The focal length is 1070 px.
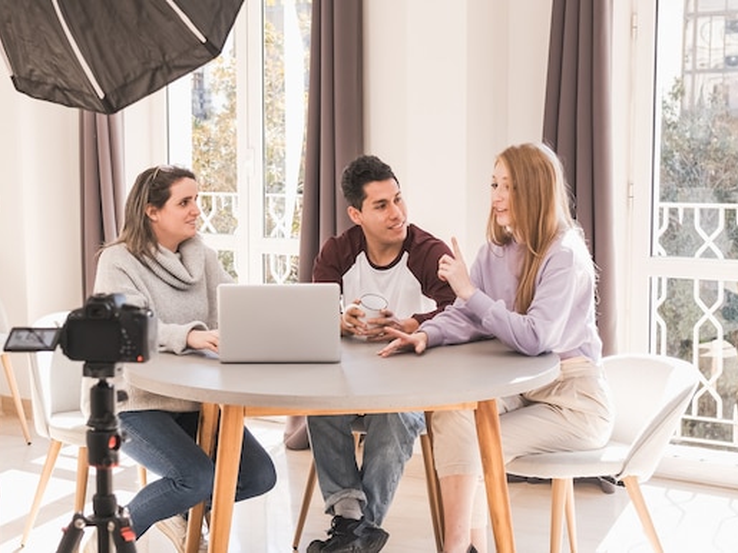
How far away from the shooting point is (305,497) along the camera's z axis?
331 cm

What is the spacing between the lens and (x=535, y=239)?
2.85 m

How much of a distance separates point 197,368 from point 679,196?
2214mm

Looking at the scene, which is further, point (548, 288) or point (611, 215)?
point (611, 215)

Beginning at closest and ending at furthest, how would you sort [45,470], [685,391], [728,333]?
[685,391] → [45,470] → [728,333]

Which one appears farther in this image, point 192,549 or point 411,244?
point 411,244

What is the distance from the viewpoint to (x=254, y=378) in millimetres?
2358

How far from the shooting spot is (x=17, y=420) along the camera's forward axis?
5147 mm

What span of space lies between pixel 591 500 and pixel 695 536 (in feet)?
1.48

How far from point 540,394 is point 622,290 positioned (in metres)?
1.35

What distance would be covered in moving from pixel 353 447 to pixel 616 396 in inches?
29.7

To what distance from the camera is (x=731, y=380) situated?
3.95 m

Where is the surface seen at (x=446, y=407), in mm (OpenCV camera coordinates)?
(165, 280, 2289)

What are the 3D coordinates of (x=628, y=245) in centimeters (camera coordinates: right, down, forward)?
(98, -12, 405)

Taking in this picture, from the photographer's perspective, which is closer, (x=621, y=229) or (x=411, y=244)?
(x=411, y=244)

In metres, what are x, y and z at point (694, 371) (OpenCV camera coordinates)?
(0.84, 0.25, 2.78)

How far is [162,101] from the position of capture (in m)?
5.20

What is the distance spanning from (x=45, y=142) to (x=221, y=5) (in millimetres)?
3194

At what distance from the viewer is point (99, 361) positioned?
5.41 feet

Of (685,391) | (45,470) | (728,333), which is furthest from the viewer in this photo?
(728,333)

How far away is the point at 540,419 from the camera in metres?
2.77

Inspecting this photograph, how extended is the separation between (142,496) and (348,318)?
73cm

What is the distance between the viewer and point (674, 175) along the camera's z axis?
13.1 feet
